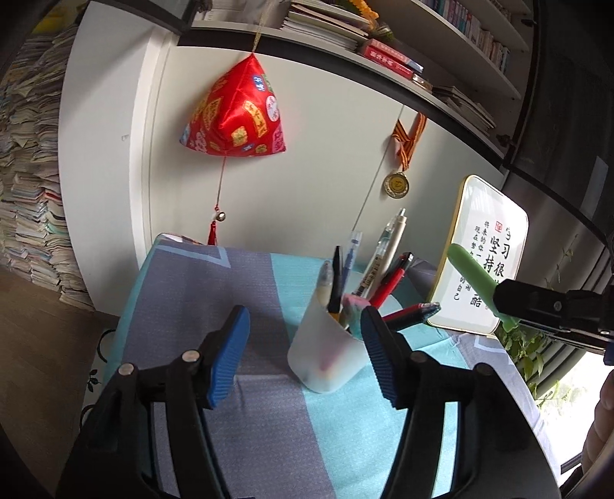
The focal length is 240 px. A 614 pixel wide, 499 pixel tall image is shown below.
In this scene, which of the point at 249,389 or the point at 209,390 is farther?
the point at 249,389

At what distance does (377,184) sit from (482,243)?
0.312m

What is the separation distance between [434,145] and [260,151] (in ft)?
1.444

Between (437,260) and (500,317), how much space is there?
2.540 ft

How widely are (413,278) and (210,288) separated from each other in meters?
0.350

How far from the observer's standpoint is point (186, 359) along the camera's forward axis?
71 mm

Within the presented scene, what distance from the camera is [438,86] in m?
0.562

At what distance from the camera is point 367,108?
1.417ft

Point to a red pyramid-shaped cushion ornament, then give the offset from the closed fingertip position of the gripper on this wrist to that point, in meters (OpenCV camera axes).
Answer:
(236, 111), offset (-0.096, -0.221, 0.136)

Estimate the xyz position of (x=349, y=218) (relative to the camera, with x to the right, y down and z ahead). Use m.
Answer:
(0.105, -0.082, 0.592)

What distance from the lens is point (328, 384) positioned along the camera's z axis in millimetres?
184

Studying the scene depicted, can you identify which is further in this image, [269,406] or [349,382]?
[349,382]

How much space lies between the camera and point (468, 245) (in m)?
0.298

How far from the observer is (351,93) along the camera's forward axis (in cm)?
40.6

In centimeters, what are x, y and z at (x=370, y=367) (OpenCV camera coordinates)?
(6.8, 12.9, 23.0)

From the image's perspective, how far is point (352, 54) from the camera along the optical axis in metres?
0.365

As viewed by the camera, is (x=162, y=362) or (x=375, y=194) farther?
(x=375, y=194)

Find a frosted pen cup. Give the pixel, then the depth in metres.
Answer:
(326, 357), 0.165 metres

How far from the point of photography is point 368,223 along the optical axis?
61.4cm

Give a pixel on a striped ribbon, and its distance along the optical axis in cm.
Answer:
(402,151), 48.8 cm
